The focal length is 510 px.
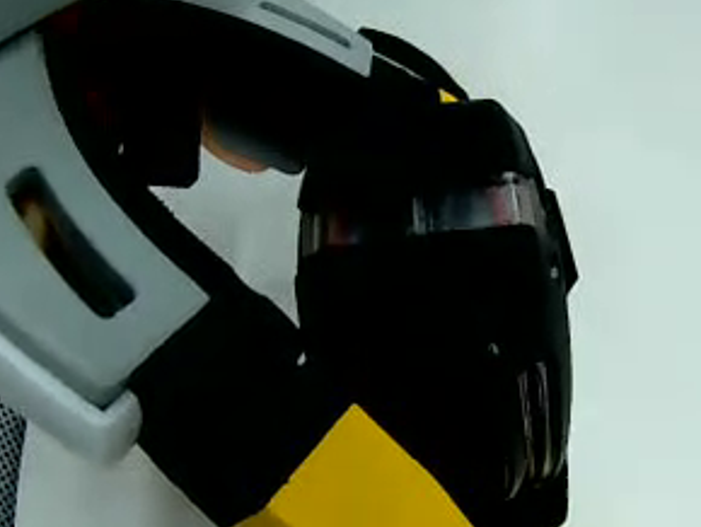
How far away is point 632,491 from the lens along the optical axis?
0.365ft

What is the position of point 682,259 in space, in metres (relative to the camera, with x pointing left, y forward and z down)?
(-0.108, 0.142, -0.003)

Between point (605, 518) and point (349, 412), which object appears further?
point (605, 518)

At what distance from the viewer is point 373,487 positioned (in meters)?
0.066

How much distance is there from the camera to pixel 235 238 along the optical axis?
0.218m

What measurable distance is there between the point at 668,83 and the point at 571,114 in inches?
2.18

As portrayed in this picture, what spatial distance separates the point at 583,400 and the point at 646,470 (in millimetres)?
28

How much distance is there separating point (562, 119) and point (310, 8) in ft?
0.376

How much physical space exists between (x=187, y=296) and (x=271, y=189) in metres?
0.165

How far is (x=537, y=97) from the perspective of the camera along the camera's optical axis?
0.682ft

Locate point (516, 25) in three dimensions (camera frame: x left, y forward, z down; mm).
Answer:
(-85, 254, -136)

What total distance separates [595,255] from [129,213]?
0.140 metres

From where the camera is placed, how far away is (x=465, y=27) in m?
0.266

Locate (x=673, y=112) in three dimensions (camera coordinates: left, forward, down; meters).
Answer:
(-0.133, 0.180, -0.069)

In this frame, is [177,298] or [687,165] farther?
[687,165]

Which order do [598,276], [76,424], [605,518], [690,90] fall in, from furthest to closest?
[690,90]
[598,276]
[605,518]
[76,424]

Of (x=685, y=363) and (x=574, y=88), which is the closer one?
(x=685, y=363)

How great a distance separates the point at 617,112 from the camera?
0.615 feet

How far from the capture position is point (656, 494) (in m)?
0.108

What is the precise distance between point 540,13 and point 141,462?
29.5 centimetres

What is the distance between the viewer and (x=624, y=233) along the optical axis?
154 millimetres

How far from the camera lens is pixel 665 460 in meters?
0.112

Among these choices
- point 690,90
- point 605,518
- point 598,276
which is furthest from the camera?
point 690,90
